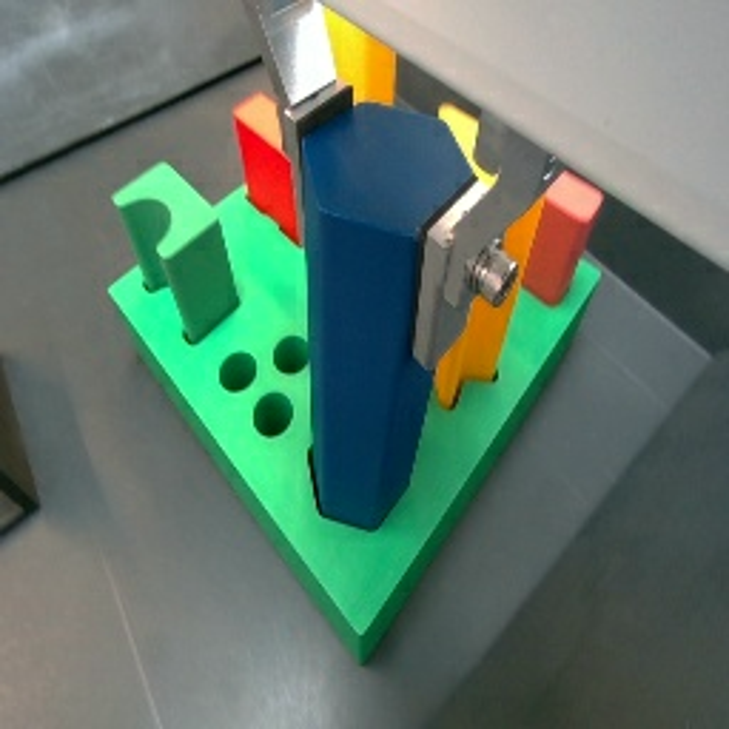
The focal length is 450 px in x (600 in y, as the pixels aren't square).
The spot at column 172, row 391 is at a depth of 28.0 centimeters.
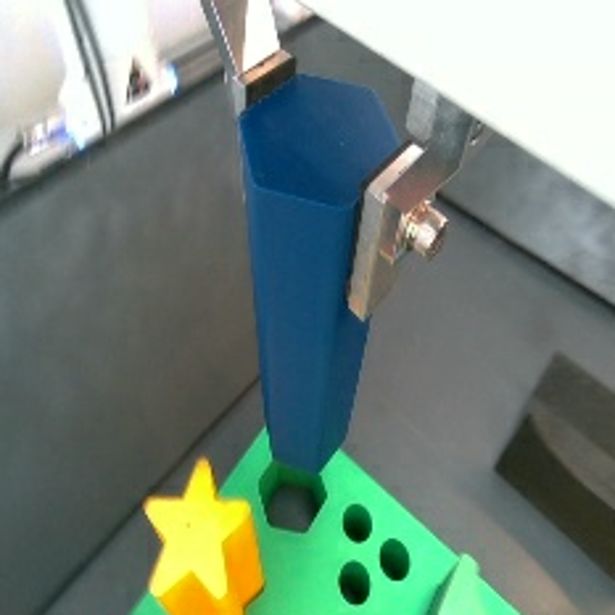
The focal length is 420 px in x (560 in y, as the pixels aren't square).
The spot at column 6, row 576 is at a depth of 29.4 centimeters.
